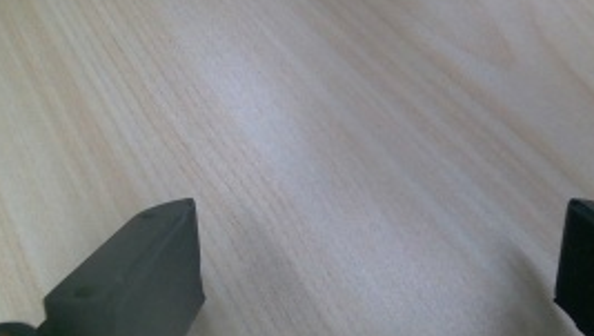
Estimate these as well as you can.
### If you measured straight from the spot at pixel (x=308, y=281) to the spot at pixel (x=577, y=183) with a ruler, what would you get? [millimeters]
It's about 73 mm.

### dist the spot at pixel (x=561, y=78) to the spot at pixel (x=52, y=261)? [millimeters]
roughly 141 mm

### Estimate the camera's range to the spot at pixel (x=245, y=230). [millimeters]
It's roughly 116 mm from the lens.

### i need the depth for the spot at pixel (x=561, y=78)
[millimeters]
Somewhere near 133 mm.

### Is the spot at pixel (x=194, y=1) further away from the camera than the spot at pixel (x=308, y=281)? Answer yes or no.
Yes

